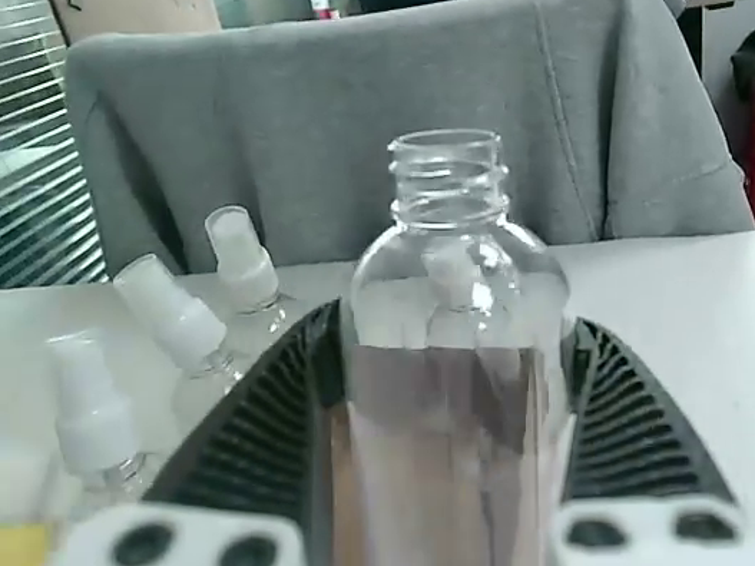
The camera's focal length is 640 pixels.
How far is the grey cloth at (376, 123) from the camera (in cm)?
49.0
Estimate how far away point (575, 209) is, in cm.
51.2
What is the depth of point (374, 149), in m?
0.482
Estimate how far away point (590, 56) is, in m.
0.463
